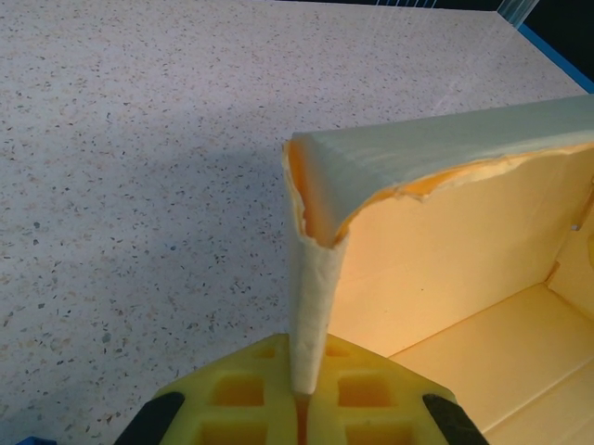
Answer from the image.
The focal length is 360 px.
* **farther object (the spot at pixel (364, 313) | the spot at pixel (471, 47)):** The spot at pixel (471, 47).
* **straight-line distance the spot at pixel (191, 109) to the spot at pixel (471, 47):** 16 inches.
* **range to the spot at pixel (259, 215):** 10 inches.
